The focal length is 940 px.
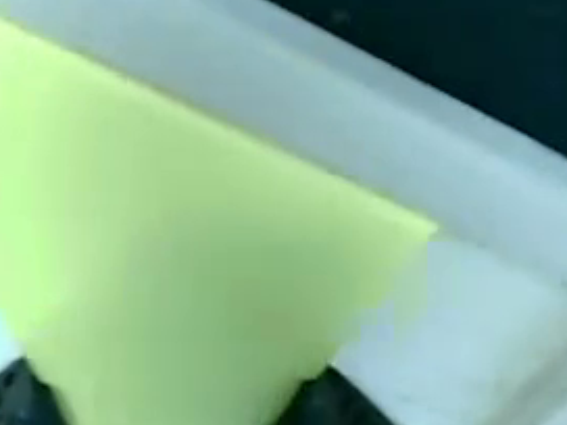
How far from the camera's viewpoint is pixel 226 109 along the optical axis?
107 millimetres

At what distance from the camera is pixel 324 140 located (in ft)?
0.36

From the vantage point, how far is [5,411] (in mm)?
111

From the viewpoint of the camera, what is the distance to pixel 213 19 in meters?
0.10

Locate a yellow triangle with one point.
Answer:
(113, 236)
